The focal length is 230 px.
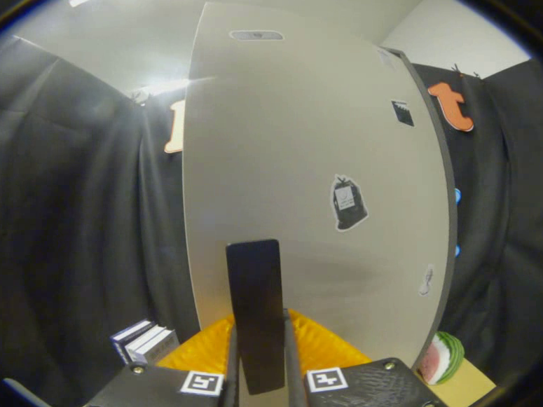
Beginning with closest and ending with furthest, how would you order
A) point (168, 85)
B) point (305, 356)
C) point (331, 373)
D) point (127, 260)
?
point (331, 373)
point (305, 356)
point (127, 260)
point (168, 85)

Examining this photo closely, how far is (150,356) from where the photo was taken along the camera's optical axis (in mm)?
351

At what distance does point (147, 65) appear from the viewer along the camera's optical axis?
0.974m

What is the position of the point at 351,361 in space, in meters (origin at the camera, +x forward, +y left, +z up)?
(0.073, -0.036, -0.078)

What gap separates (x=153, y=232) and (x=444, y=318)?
1.259 metres

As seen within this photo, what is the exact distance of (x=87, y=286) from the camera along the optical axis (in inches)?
20.14

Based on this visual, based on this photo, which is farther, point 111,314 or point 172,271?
point 172,271

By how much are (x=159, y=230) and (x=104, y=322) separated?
46.7 centimetres

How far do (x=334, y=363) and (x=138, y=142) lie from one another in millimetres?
1058

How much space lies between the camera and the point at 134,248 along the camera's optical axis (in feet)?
2.496

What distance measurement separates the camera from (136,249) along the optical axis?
0.766 m

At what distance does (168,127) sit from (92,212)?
1.743 feet

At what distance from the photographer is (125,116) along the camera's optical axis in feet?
2.530

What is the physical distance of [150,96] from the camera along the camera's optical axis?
928mm

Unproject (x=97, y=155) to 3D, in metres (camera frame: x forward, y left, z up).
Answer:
(0.630, 0.616, 0.215)

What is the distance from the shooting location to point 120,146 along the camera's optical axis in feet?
2.452

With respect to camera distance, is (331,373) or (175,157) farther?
(175,157)
